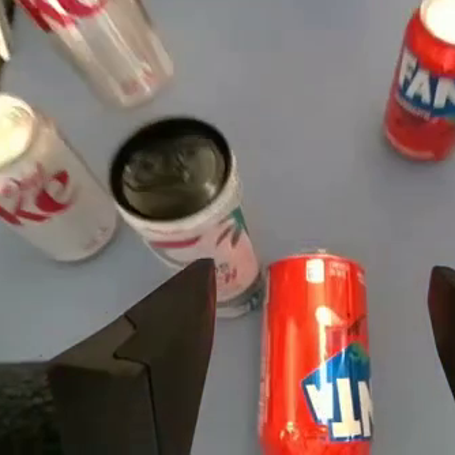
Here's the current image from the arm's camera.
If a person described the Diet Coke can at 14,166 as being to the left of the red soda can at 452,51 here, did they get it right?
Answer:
Yes
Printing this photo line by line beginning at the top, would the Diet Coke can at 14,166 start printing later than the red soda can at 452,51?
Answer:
Yes
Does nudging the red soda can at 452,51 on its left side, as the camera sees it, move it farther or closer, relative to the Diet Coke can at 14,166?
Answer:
Farther
